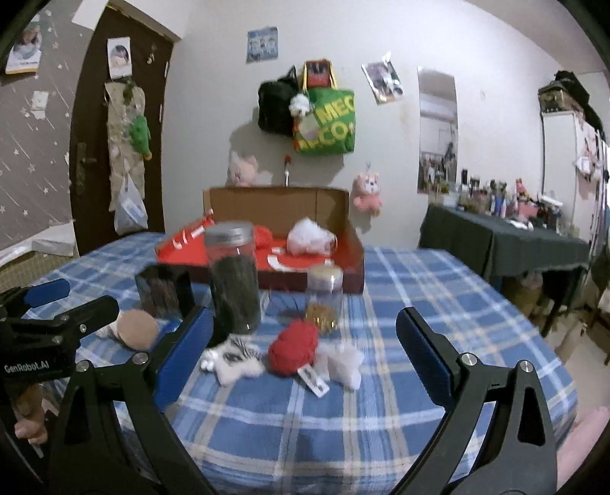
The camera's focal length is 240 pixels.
Which sits in front relative to the camera, the striped fluffy toy @ (x=235, y=360) or the white fluffy toy @ (x=309, y=238)? The striped fluffy toy
Looking at this photo, what's the depth of the red yarn ball @ (x=294, y=348), in cm? Round it. Write numbers in words. Twenty-one centimetres
The small jar @ (x=325, y=299) — depth, in cm? Round it. Write numbers in words. Twenty-six centimetres
Check whether the spot at pixel (x=421, y=423) lies at a greater depth than the spot at pixel (x=423, y=170). (Y/N) N
Tell me the distance between the small jar @ (x=325, y=299) and the striped fluffy toy @ (x=235, y=360). Report lengths in cm. Round it. Write numbers in words. Twelve centimetres
What's the depth to the spot at pixel (x=199, y=221), in cm? Round it. Write numbers in words. Fifty-three centimetres
distance camera the spot at pixel (x=305, y=393)
Report lengths in cm. Round it. Write numbers in words. Eighteen centimetres
